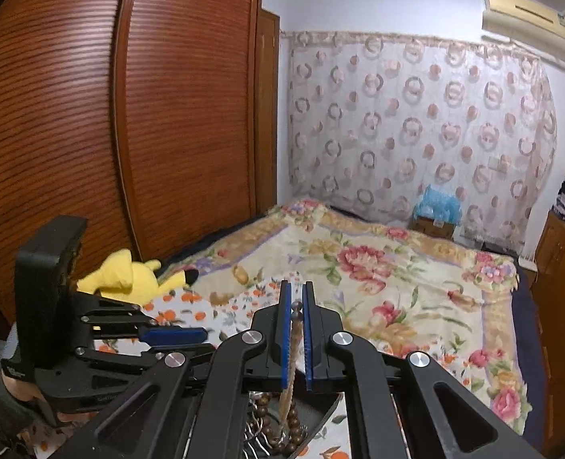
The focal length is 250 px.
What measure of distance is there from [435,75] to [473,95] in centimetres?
32.2

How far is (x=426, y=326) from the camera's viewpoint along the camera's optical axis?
0.670 m

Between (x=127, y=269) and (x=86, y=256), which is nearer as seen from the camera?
(x=127, y=269)

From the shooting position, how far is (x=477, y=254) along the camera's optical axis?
3.231 ft

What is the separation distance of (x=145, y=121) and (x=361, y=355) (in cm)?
97.2

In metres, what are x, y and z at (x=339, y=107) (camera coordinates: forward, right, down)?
(1.819, 0.459, -1.010)

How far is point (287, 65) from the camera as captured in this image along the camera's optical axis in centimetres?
190.0

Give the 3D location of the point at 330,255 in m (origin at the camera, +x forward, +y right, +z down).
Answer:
(1.093, 0.216, 0.118)

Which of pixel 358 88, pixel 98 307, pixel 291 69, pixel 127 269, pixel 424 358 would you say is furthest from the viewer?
pixel 291 69

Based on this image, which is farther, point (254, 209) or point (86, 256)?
point (254, 209)

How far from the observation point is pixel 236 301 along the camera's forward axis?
2.598ft

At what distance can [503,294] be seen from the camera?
2.387ft

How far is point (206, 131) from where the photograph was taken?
1007 mm

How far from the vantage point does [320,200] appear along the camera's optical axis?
2.266 meters

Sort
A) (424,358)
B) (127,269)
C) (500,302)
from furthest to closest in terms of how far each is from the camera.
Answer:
1. (500,302)
2. (127,269)
3. (424,358)

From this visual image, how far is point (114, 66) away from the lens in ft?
1.830

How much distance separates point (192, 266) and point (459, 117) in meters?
1.927

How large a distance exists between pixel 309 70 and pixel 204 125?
1359 mm

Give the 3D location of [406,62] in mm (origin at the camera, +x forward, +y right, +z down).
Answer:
(1366, 907, -1259)

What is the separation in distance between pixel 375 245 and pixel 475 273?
1.744ft

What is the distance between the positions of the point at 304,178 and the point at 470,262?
1.648 m

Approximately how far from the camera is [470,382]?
0.430 m

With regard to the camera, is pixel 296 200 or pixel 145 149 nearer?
pixel 145 149
